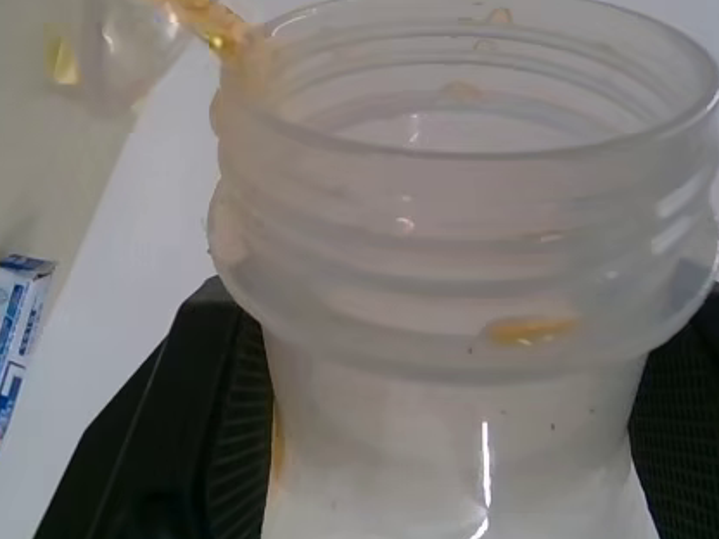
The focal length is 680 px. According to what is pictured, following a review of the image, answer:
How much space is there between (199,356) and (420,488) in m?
0.033

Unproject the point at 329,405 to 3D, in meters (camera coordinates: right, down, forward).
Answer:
(-0.003, 0.015, 0.077)

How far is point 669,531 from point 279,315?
0.050 m

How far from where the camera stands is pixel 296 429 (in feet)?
0.273

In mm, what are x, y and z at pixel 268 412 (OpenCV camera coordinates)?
(-10, 16, 80)

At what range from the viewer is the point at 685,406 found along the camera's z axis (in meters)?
0.074

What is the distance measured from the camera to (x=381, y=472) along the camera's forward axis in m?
0.083

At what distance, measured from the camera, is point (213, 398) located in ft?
0.216

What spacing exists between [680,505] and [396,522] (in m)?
0.034

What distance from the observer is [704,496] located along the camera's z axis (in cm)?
7.2

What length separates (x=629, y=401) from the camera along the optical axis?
8.2 centimetres

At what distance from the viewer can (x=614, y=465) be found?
0.091 meters

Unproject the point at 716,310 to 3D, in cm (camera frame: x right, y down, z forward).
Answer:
(3.9, 0.4, 7.4)

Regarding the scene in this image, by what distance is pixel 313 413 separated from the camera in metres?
0.079

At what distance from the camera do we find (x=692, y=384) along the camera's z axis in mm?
73
